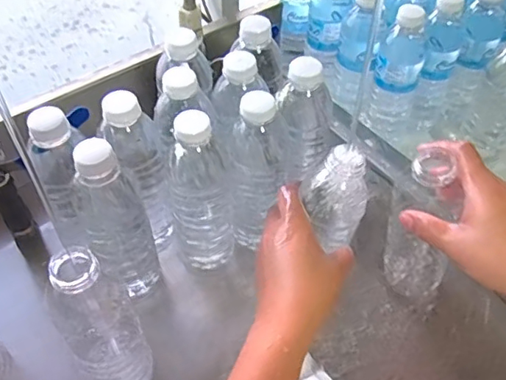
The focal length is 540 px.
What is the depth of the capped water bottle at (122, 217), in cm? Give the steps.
Edge pixels: (87, 138), (140, 296)
Real size: about 15.8 cm
Size in the image = sqrt((140 - 87)^2 + (296 - 138)^2) = 167 px
Depth = focal length * real size / size in the image = 540 * 15.8 / 167 = 51.1 cm
